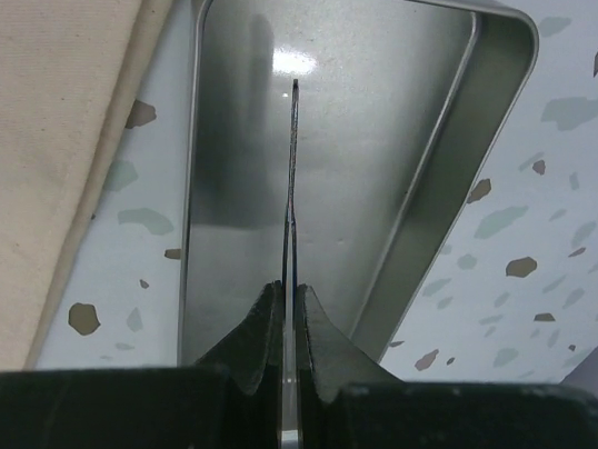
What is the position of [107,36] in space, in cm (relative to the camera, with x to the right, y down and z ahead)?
(-4.9, -4.8, 11.2)

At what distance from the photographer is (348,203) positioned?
0.557 ft

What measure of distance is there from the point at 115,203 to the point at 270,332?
8.2 cm

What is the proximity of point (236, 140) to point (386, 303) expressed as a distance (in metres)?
0.104

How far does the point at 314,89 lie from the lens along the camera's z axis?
0.138 m

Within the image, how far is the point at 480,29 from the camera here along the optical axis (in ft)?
0.449

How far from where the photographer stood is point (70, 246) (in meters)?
0.150

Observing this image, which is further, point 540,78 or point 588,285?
point 588,285

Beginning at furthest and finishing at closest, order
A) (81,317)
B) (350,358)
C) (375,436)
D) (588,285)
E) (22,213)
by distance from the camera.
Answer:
(588,285) → (81,317) → (22,213) → (350,358) → (375,436)

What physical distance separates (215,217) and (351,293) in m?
0.079

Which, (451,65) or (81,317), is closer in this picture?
(451,65)

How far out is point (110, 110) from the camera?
0.407 ft

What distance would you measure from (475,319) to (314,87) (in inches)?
6.68

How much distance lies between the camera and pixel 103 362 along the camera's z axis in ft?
0.656

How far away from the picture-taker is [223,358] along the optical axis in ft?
0.272

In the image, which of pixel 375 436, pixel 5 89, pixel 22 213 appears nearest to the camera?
pixel 375 436

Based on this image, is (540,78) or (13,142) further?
(540,78)

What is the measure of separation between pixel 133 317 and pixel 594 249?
0.746 feet

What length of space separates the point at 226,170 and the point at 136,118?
3.3 cm

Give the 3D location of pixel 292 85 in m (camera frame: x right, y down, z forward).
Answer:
(-0.002, -0.043, 0.135)

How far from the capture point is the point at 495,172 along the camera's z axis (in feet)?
0.577

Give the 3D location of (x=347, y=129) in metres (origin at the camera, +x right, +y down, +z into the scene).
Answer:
(0.016, -0.032, 0.149)

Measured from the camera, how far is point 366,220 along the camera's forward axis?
0.581 feet
